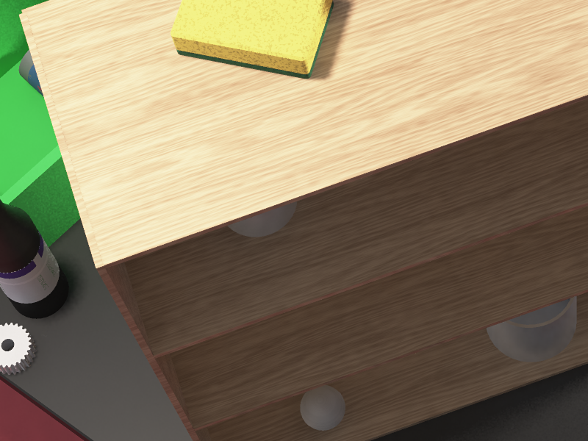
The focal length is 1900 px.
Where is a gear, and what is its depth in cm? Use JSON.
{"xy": [19, 350], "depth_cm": 186.6}
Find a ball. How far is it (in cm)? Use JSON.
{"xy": [323, 408], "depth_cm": 177.0}
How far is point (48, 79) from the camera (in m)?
1.393
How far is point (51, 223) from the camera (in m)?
1.907
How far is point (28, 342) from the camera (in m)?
1.868
